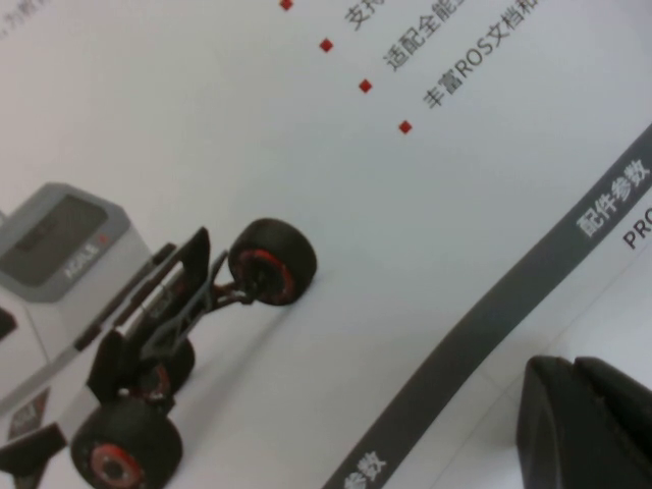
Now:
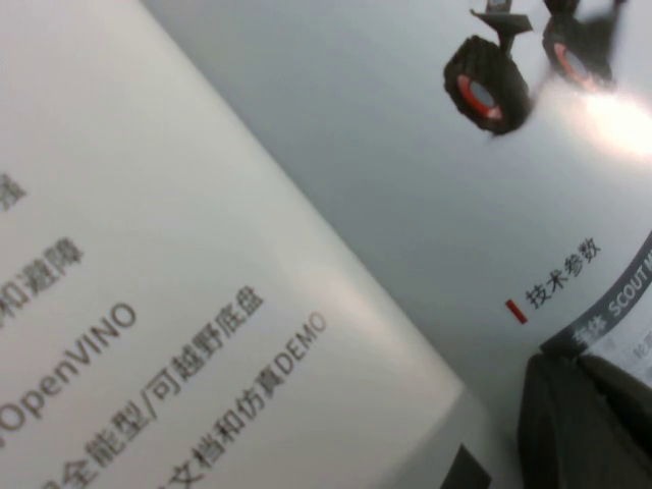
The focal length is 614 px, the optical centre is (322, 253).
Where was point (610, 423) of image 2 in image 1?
on the gripper
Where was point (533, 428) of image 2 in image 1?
on the gripper
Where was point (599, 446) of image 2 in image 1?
on the gripper
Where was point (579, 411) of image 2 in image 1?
on the gripper
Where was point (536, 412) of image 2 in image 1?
on the gripper
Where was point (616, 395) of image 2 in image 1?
on the gripper
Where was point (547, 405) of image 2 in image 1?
on the gripper
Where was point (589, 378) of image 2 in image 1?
on the gripper
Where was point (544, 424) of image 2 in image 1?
on the gripper
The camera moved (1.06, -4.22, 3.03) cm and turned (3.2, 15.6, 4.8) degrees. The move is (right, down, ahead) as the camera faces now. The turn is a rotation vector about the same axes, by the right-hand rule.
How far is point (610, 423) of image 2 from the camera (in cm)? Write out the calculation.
Match in image 1: it moves with the camera, so can't triangulate
Depth ≈ 8.5 cm
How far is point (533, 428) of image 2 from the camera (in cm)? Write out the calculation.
Match in image 1: it moves with the camera, so can't triangulate
Depth ≈ 10.3 cm
